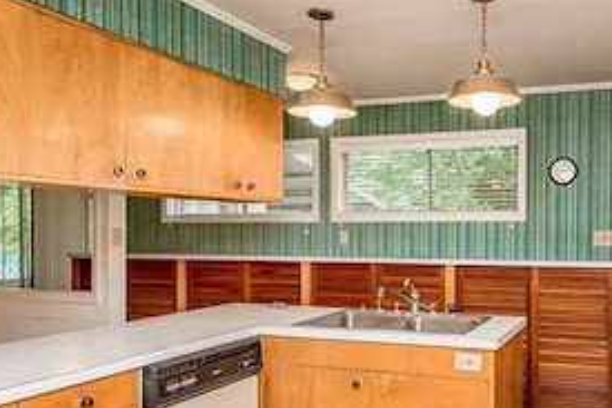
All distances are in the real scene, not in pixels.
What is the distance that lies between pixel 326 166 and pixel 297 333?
2720 mm

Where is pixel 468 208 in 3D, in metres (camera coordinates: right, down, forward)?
(1.33, 0.04, 4.69)

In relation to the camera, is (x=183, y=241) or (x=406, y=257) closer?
(x=406, y=257)

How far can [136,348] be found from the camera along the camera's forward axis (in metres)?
2.48

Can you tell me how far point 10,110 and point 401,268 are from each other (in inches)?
119

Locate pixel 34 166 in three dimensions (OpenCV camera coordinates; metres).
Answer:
(-0.96, -0.12, 2.49)

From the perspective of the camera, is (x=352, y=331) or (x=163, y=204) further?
(x=163, y=204)

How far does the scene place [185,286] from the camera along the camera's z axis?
582cm

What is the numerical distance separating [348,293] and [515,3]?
2.82 metres

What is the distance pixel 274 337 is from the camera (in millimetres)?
2900

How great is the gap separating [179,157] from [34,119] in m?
0.76

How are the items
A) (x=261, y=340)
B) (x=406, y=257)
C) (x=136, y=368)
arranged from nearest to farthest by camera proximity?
(x=136, y=368) < (x=261, y=340) < (x=406, y=257)

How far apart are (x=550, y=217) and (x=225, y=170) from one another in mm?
2453

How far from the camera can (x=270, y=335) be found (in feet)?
9.53

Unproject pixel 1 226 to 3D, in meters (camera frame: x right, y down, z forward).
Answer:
(-2.15, 0.20, 4.95)

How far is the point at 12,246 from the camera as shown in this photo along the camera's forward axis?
4.92 m

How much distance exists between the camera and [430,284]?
4612 mm

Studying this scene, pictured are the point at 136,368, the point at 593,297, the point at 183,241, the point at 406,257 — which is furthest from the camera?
the point at 183,241

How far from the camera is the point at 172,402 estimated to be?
2.40 meters

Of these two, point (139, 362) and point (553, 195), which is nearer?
point (139, 362)

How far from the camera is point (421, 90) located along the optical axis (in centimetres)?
476

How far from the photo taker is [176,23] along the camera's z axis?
3153mm

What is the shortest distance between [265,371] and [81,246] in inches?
94.1
